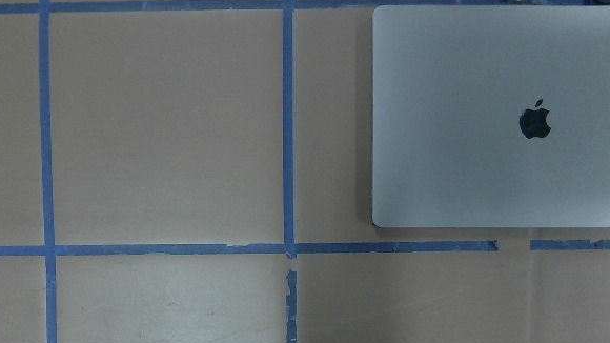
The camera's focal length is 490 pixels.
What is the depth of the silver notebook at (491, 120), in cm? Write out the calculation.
True size ≈ 21.3 cm
Opposite edges: (491, 6), (491, 227)
Size in pixels = 227 - 6 = 221 px
Depth = focal length · true size / size in pixels = 490 · 21.3 / 221 = 47.2 cm
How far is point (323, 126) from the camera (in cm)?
48.3
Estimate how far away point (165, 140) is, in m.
0.49
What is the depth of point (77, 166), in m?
0.49
